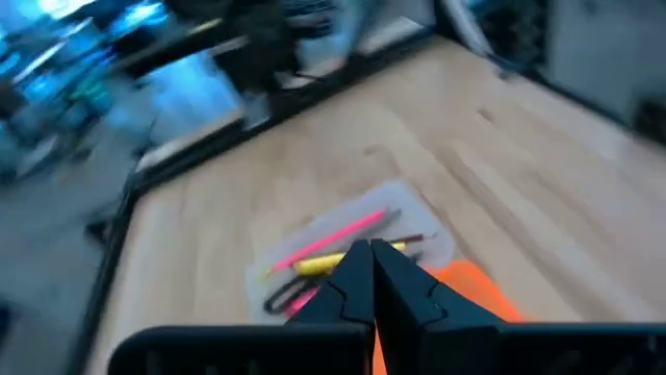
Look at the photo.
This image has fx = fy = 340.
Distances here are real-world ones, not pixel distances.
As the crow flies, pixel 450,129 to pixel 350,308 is 0.465 meters.
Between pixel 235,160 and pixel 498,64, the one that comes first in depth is pixel 498,64.
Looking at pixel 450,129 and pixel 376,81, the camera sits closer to pixel 450,129.
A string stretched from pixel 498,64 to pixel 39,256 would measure 3.243 meters.
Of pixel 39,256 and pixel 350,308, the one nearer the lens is pixel 350,308.
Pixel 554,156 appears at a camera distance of 0.387 meters.
